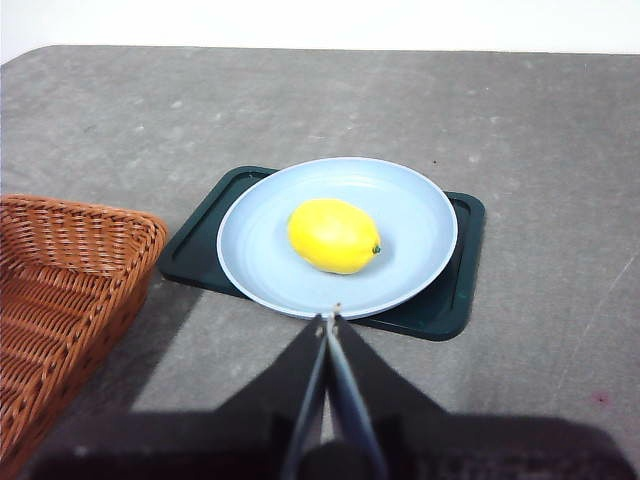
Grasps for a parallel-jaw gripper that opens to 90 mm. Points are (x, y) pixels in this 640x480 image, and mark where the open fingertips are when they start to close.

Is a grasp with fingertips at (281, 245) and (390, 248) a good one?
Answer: Yes

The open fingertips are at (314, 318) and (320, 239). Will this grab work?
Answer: No

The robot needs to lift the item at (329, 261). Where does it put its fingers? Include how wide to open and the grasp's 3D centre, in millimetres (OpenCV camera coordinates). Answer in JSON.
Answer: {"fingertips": [[278, 254], [390, 240]], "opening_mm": 90, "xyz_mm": [5, 7, 354]}

